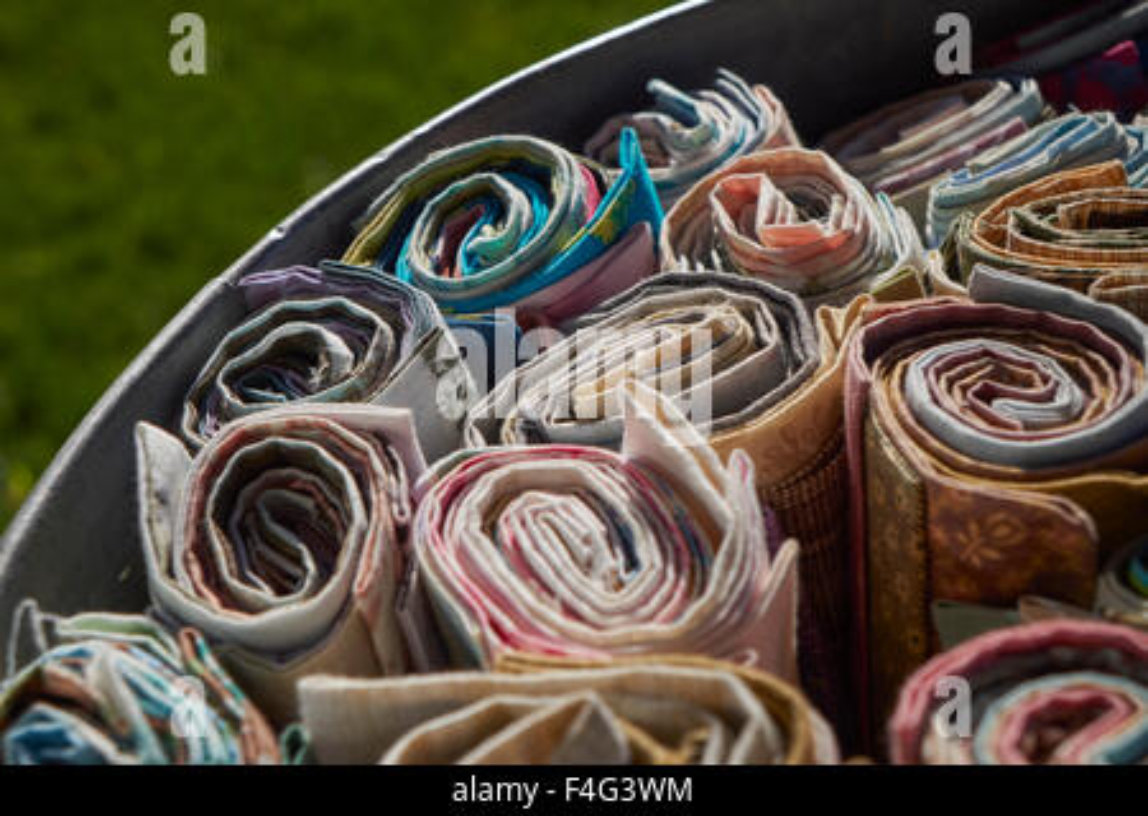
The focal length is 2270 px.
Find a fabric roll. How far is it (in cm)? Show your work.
Position in the image: (570, 717)
Edge pixels: (304, 717), (820, 717)
Size in pixels = 820 − 304 = 516 px
Physical size ≈ 11.0 cm
Depth = focal length × physical size ÷ size in pixels = 2270 × 11.0 ÷ 516 = 48.4 cm
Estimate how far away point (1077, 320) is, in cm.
58.4
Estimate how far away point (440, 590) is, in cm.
53.5
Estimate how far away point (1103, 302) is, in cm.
59.3
